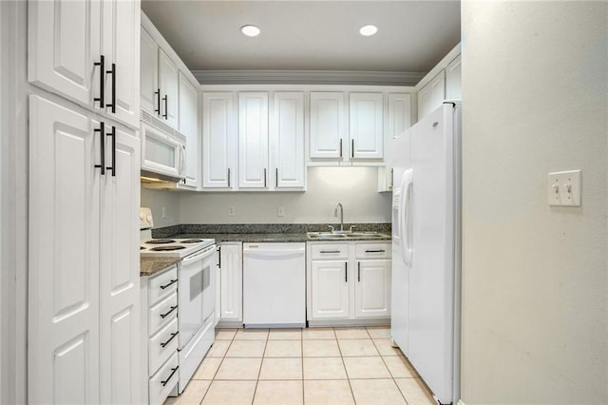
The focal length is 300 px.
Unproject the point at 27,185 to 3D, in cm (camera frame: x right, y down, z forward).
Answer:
(-75, -5, 81)

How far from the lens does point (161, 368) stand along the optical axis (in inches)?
66.0

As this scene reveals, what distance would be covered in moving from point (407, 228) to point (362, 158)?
1.28 meters

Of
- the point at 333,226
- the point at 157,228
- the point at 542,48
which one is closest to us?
the point at 542,48

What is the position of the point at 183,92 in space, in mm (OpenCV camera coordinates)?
(-1093, -998, 2717)

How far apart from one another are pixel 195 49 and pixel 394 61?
2036 millimetres

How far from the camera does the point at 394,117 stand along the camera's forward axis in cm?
322

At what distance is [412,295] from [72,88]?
83.9 inches

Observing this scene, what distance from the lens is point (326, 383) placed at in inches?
80.3

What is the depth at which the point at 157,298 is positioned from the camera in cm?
162

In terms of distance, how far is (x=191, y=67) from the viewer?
10.9 ft

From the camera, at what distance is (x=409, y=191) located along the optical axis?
6.89 ft

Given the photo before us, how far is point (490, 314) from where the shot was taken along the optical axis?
1.37 m

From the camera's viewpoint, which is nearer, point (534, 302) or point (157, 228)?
point (534, 302)

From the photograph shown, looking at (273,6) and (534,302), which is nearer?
(534,302)

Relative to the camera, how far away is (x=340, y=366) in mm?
2258

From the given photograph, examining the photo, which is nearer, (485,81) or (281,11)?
(485,81)

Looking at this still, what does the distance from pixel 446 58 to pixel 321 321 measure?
2.66 m

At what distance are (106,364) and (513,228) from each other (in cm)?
169

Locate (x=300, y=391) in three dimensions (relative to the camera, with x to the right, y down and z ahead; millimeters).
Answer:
(-22, 1234, 1955)

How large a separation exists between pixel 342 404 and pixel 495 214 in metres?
1.42

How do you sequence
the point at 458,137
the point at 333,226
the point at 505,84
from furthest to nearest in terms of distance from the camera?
1. the point at 333,226
2. the point at 458,137
3. the point at 505,84

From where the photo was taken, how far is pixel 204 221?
3.48m
